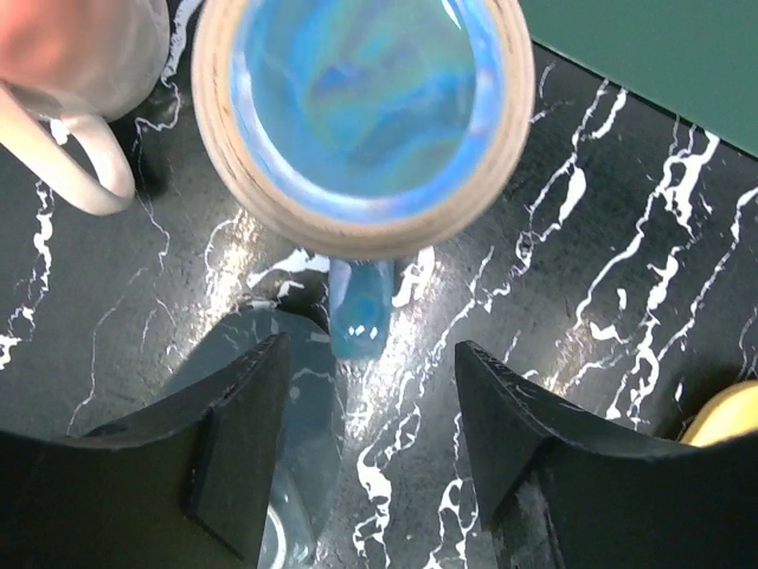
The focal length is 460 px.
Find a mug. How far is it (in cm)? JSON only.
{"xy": [364, 123], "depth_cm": 10.9}
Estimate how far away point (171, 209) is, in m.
0.219
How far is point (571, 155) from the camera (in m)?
0.225
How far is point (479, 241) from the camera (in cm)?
23.2
